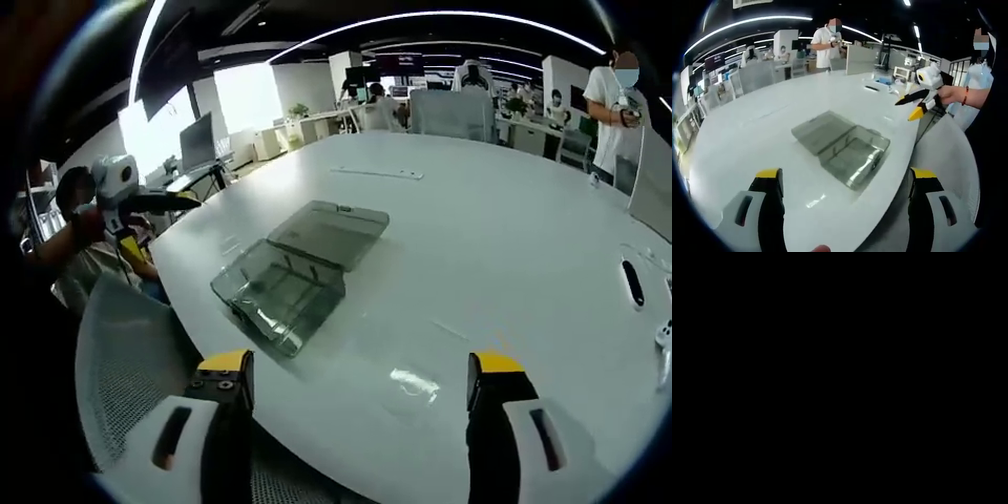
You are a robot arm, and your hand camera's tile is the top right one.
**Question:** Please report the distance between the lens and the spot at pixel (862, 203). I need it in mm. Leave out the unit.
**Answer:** 188

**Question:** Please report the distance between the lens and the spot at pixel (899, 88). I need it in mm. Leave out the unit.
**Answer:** 937

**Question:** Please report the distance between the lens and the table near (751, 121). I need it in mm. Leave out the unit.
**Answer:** 388

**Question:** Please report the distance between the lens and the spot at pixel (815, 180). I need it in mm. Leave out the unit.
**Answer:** 227

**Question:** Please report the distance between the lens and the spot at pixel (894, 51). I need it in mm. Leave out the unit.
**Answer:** 4235

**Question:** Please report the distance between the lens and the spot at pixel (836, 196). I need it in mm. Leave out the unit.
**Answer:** 200

